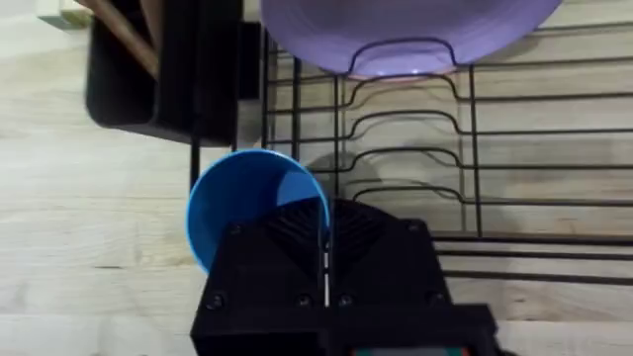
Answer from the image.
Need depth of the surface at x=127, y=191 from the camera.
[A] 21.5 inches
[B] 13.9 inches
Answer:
[B] 13.9 inches
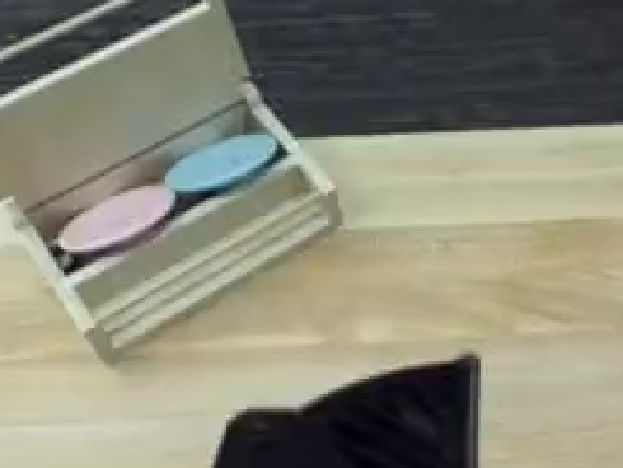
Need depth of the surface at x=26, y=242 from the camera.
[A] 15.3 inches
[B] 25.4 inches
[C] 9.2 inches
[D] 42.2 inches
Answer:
[B] 25.4 inches
